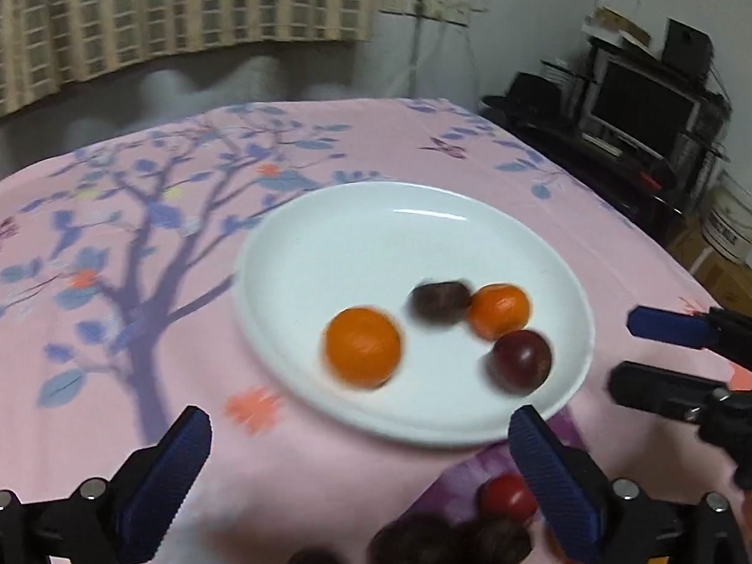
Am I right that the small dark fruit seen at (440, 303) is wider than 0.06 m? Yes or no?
No
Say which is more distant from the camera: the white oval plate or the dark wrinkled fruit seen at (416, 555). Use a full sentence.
Between the dark wrinkled fruit seen at (416, 555) and the white oval plate, the one that lies farther from the camera is the white oval plate.
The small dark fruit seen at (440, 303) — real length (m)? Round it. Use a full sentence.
Measured along its longest side, the small dark fruit seen at (440, 303) is about 0.04 m.
